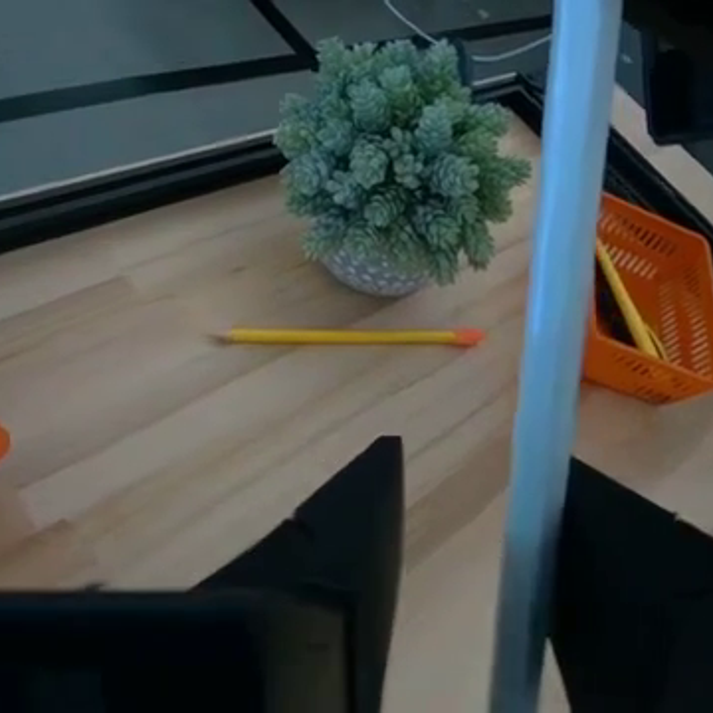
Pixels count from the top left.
The spiky green potted plant measures 12.4 centimetres across.
The distance separating the spiky green potted plant seen at column 399, row 179 and the yellow pencil seen at column 466, row 337 is roughly 13.7 centimetres.
Seen from the camera, the yellow pencil seen at column 466, row 337 lies at a depth of 44.1 centimetres.
